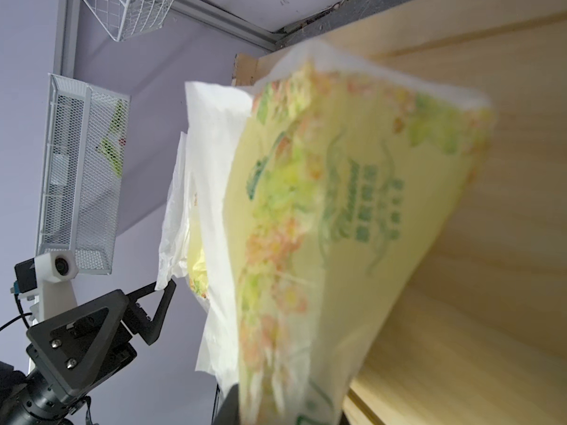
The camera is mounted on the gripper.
The camera is separated from the surface at (51, 270) by 32 centimeters.
Of the surface at (175, 34) and the surface at (507, 244), the shallower in depth is the surface at (507, 244).
Looking at the surface at (80, 313) and the surface at (38, 17), what sits nearer the lens is the surface at (80, 313).
Of the surface at (14, 135) and the surface at (520, 200), the more remote from the camera is the surface at (14, 135).
